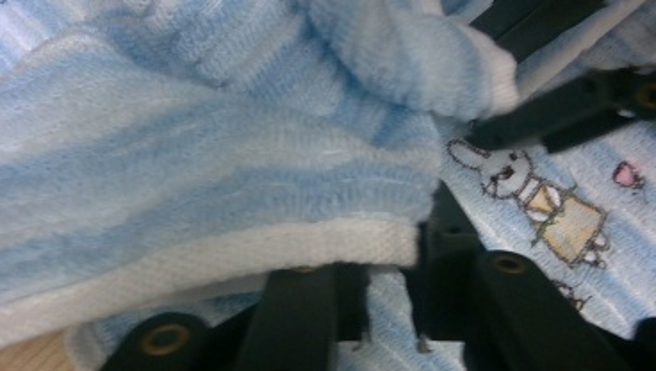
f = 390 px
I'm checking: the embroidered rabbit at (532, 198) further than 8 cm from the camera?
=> yes
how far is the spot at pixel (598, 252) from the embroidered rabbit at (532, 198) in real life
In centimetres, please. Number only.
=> 2.9
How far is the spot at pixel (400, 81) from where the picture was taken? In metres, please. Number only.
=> 0.086
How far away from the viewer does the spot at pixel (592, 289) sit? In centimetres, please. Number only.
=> 12.2
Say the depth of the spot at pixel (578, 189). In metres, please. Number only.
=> 0.128
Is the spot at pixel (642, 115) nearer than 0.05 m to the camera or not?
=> no
